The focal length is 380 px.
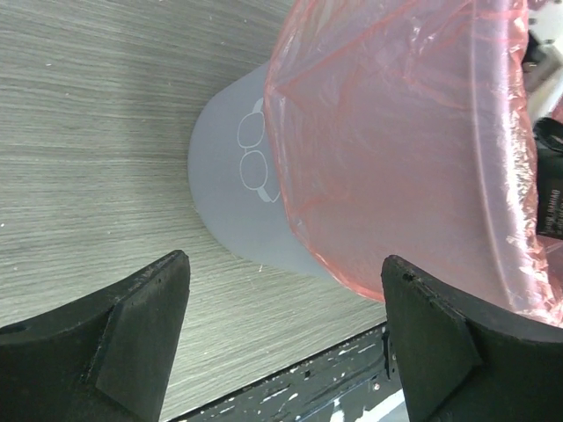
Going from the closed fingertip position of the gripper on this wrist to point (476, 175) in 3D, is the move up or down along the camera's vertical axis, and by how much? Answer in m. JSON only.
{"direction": "up", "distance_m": 0.032}

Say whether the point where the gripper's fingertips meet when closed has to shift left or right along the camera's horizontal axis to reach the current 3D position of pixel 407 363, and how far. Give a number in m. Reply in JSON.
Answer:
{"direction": "right", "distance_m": 0.038}

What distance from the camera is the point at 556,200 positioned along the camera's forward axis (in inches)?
8.51

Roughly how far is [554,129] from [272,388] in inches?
13.77

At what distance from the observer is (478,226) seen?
0.489 ft

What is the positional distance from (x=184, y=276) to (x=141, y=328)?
42 millimetres

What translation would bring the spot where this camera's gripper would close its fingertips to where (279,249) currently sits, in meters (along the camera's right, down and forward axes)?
(-0.003, 0.011, 0.145)

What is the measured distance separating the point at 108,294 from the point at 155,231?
0.234m

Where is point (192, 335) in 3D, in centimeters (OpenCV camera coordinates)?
(-8.1, 11.3, 34.6)

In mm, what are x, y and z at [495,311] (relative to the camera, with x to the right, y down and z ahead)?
(49, 23, 85)

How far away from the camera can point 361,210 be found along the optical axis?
0.631ft

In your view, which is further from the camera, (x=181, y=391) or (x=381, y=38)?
(x=181, y=391)

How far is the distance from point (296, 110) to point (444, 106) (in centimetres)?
8.5

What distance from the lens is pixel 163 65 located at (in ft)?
1.092

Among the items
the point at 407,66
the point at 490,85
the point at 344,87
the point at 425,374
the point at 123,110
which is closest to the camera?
the point at 425,374

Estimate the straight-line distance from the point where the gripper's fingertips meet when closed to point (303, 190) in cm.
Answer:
7.8

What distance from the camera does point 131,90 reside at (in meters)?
0.314

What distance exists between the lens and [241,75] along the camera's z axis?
1.279 ft

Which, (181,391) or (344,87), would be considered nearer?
(344,87)

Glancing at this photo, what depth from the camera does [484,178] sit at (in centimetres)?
14.0

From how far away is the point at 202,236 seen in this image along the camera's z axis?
355 millimetres

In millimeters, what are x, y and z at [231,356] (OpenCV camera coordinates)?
(-49, 143, 373)

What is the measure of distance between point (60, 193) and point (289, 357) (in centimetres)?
28.7

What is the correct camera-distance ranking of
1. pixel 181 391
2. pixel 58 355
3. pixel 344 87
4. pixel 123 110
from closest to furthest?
pixel 58 355, pixel 344 87, pixel 123 110, pixel 181 391

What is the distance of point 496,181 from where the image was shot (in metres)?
0.138

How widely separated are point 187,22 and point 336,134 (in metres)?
0.238

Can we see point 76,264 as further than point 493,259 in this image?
Yes
